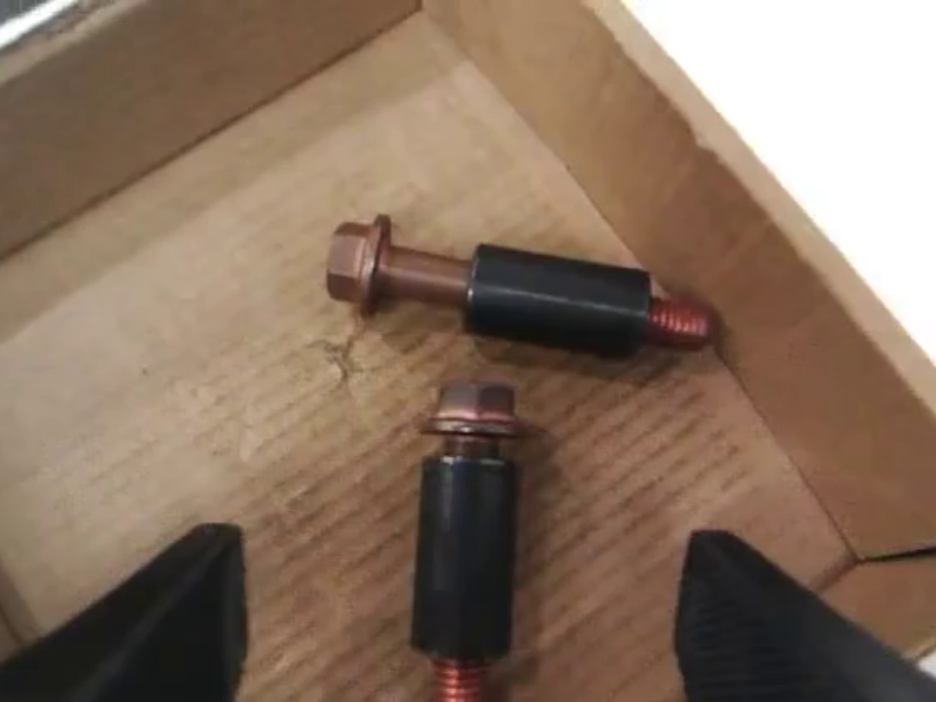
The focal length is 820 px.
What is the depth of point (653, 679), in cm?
15.1
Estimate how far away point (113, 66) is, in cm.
14.8
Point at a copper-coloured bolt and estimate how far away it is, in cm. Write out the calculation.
Pixel: (514, 294)
Endpoints: (330, 257), (710, 320)
Size in the image = √((710 - 330)² + (320 - 257)²) = 385 px
True size ≈ 7.2 cm
Distance from the camera = focal length × true size / size in the image = 820 × 7.2 / 385 = 15.3 cm
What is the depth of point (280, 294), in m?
0.167
